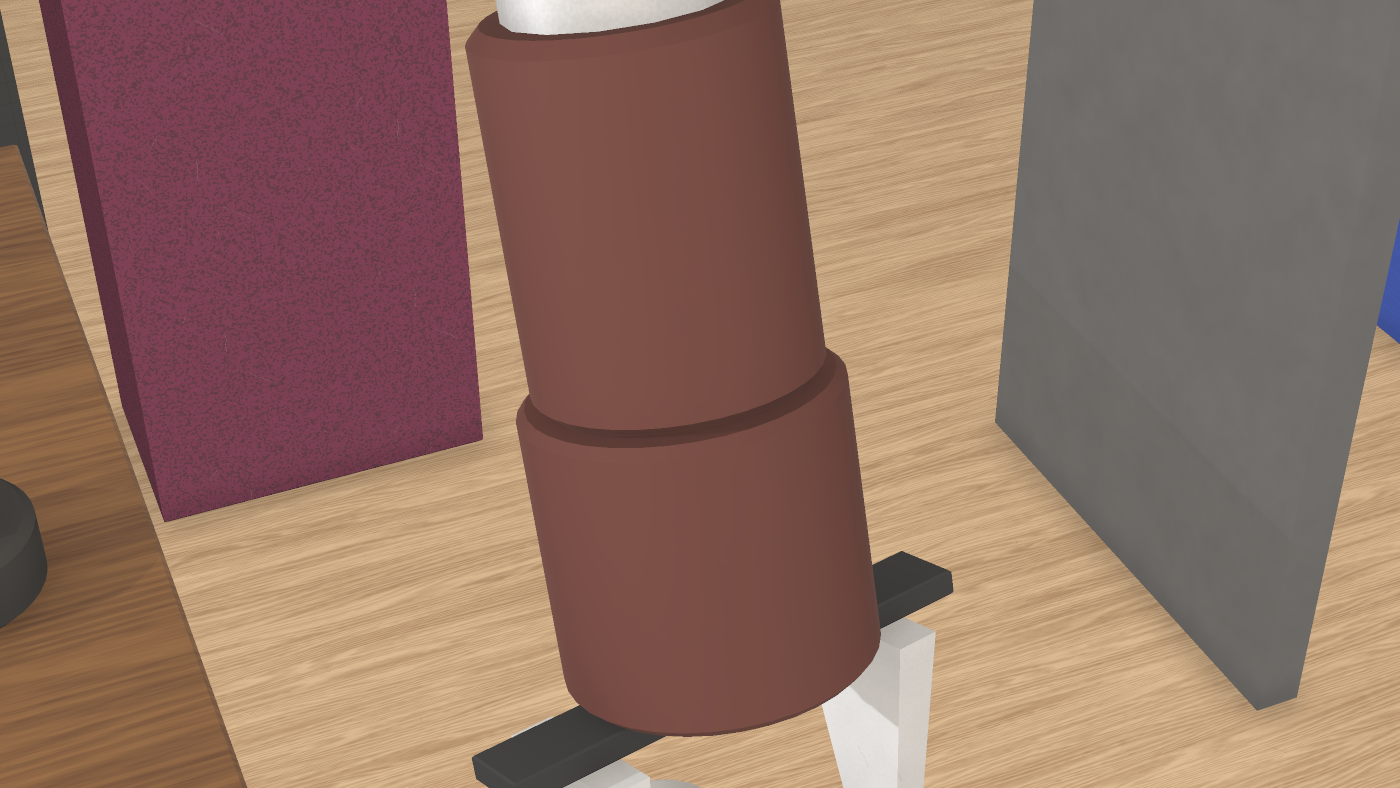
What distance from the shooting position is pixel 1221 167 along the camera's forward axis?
180.3cm

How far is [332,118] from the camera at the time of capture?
2015mm

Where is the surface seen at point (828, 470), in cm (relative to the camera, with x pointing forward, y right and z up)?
(42.1, 2.5, -1.5)

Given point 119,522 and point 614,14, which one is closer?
point 614,14

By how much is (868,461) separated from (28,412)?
4.483ft

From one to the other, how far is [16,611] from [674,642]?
527mm

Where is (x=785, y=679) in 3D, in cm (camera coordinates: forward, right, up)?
(42.5, 1.7, -5.6)

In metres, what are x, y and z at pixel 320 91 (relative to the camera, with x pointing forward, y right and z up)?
(1.995, -0.350, 0.279)

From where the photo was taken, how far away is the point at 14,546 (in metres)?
0.862

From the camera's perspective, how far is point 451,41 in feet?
10.007

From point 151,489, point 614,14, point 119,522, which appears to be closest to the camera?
point 614,14

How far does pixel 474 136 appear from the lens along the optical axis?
2.830 meters

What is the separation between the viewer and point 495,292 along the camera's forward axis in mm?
2531

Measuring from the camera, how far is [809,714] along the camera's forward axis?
6.450ft

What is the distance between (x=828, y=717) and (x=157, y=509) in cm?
181.2

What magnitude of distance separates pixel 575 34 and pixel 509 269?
5.2 cm

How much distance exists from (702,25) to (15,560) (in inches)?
22.22

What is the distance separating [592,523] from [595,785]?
54mm

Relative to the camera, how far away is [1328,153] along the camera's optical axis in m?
1.664

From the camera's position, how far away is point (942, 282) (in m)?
2.542

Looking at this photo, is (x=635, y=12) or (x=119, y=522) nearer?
(x=635, y=12)

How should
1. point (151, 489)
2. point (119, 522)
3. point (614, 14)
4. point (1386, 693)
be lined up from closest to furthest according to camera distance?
point (614, 14)
point (119, 522)
point (1386, 693)
point (151, 489)
